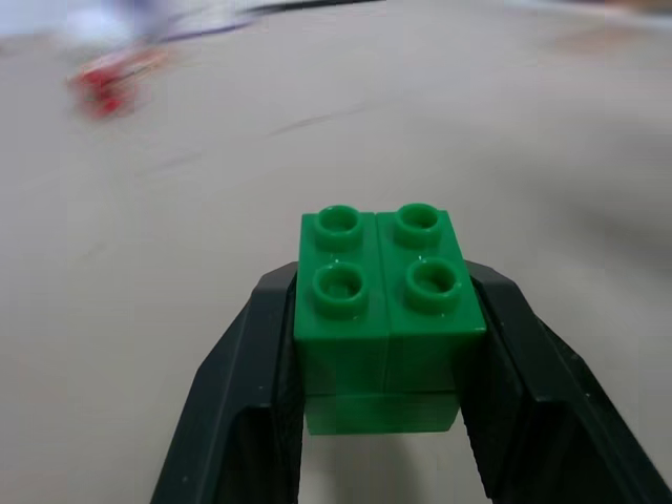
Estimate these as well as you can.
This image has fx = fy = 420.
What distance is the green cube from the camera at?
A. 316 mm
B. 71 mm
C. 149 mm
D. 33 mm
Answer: B.
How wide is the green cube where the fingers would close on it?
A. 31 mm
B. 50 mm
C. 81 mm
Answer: A.
